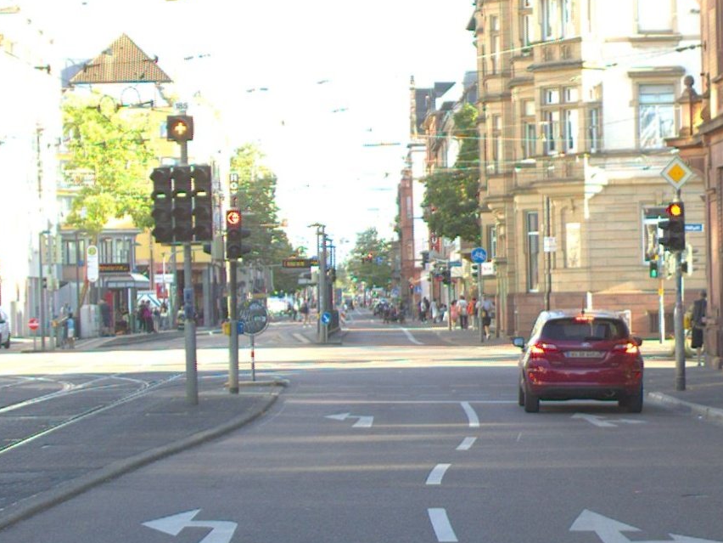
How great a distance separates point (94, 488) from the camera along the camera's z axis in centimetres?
2287

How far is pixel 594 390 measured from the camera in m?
41.3

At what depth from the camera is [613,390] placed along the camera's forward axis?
4118cm

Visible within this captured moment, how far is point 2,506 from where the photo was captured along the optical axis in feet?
67.5
